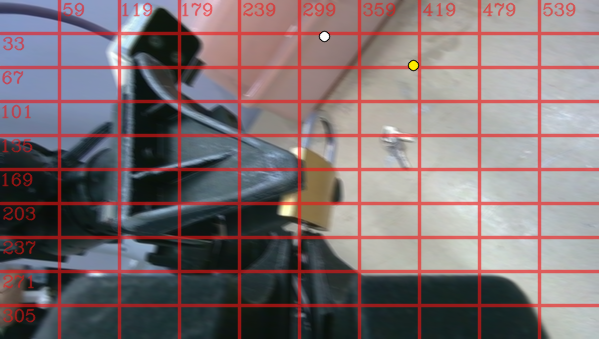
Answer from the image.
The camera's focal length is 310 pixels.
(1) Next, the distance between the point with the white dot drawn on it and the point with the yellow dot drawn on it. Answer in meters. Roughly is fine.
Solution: about 0.12m
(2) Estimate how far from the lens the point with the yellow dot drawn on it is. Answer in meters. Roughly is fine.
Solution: about 0.39m
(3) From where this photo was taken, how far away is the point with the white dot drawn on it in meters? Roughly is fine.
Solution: about 0.41m
